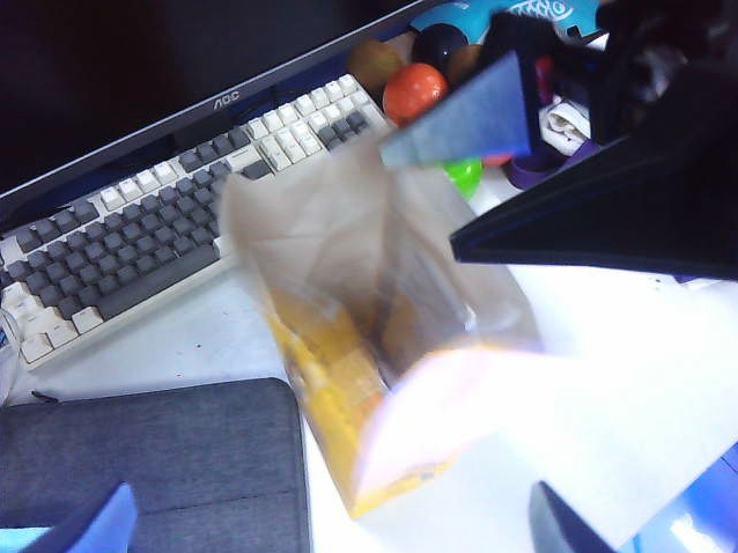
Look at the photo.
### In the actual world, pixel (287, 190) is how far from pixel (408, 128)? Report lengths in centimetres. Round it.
9 centimetres

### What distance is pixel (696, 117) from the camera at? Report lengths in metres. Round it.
0.13 metres

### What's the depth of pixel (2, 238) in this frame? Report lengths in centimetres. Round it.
53 centimetres

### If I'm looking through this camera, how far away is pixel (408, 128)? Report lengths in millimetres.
213 millimetres

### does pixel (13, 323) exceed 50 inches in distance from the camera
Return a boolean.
false

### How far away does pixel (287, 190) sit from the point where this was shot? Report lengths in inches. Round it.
11 inches

